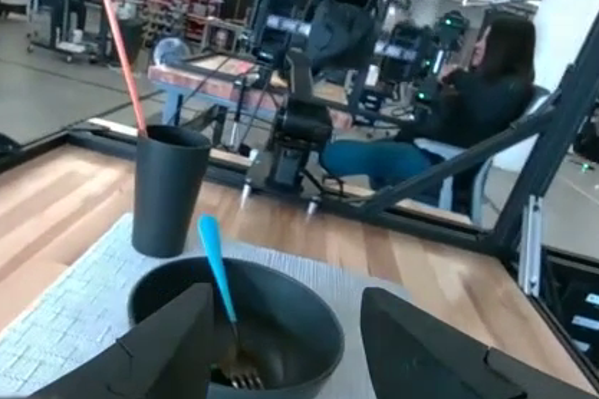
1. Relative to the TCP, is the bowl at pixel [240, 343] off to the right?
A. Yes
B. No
B.
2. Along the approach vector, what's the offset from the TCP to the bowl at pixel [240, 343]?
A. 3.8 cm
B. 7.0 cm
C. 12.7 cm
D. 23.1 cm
D.
